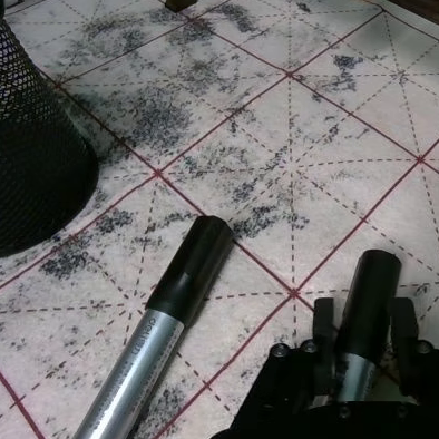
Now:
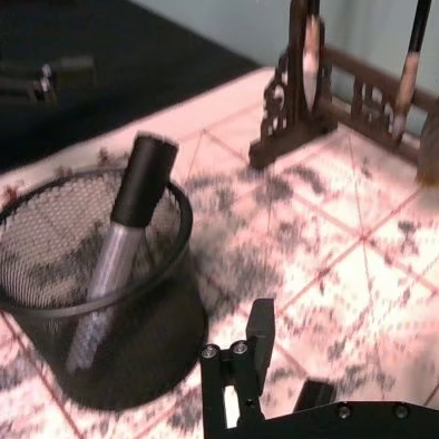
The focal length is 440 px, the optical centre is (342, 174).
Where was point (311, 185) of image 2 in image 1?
[236, 24]
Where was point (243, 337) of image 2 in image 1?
[136, 181]
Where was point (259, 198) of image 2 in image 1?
[172, 40]
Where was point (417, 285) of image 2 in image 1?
[348, 121]
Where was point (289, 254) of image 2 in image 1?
[199, 94]
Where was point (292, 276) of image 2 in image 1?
[200, 117]
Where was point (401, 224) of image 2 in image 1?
[338, 59]
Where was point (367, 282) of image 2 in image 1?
[288, 120]
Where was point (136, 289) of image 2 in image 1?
out of view
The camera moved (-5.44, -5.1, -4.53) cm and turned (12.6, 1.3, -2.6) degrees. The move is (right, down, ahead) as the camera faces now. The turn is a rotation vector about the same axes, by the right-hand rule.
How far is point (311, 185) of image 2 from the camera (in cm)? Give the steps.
Match in image 1: (236, 24)
Lens distortion: small
With the camera's turn undone = (236, 24) rotated by (-12.6, -1.3, 2.6) degrees = (235, 121)
Parallax in x = 235 − 311 = -76 px
Pixels from centre = 235 − 342 = -107 px
Depth = (focal length × move right − pixels from centre × move ahead) ÷ parallax = (440 × (-5.44) − (-107) × (-4.53)) ÷ (-76) = (-2393.6 − 484.71) ÷ (-76) = -2878.31 ÷ (-76) = 37.9 cm
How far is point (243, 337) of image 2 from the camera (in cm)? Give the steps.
Match in image 1: (136, 181)
Lens distortion: small
With the camera's turn undone = (136, 181) rotated by (-12.6, -1.3, 2.6) degrees = (116, 270)
Parallax in x = 116 − 243 = -127 px
Pixels from centre = 116 − 342 = -226 px
Depth = (focal length × move right − pixels from centre × move ahead) ÷ parallax = (440 × (-5.44) − (-226) × (-4.53)) ÷ (-127) = (-2393.6 − 1023.78) ÷ (-127) = -3417.38 ÷ (-127) = 26.9 cm
